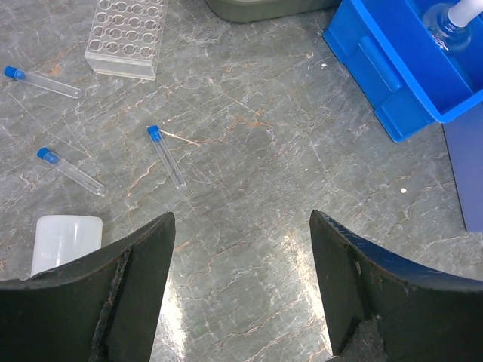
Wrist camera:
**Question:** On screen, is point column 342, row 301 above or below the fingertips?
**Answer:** In the image, point column 342, row 301 is below the fingertips.

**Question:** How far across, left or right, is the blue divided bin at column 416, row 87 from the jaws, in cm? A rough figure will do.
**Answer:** It comes to 19 centimetres to the right.

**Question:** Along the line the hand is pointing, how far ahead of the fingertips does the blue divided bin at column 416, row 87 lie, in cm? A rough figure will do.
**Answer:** Close to 21 centimetres.

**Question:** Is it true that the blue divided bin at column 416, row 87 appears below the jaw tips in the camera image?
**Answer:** No.

